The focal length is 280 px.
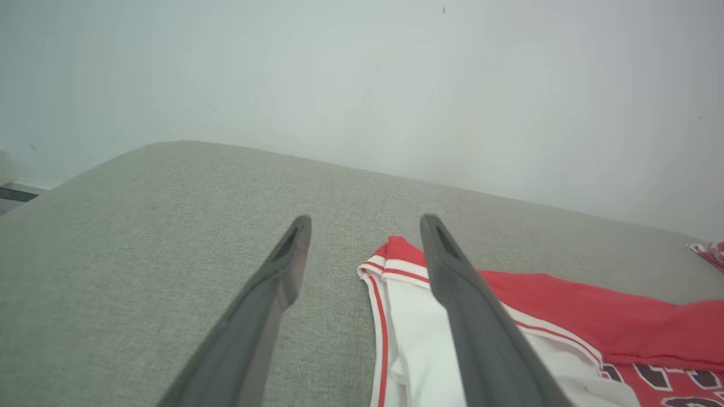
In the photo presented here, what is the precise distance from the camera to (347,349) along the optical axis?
17.8cm

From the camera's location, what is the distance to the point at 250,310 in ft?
0.228

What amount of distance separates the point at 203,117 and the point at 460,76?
0.517 metres

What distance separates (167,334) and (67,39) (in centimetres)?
68.9

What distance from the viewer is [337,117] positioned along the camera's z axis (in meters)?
0.551

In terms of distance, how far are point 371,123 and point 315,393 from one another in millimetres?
494

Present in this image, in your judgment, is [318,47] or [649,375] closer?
[649,375]

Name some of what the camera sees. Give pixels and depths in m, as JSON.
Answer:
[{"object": "garment", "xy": [565, 299], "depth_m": 0.218}]

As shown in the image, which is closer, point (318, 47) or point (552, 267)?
point (552, 267)

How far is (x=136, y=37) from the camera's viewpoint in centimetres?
48.5

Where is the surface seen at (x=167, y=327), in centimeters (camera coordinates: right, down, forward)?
(-12.4, 7.1, 17.0)

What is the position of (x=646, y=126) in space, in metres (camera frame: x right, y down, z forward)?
(0.576, -0.182, 0.526)

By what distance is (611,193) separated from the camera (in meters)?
0.604

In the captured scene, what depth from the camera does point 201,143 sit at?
0.430 metres

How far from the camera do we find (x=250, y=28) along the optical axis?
1.564 feet

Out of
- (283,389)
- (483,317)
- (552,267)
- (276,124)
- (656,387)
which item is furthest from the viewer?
(276,124)

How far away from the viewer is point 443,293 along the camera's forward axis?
8.1 centimetres

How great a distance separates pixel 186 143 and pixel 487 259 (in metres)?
0.452
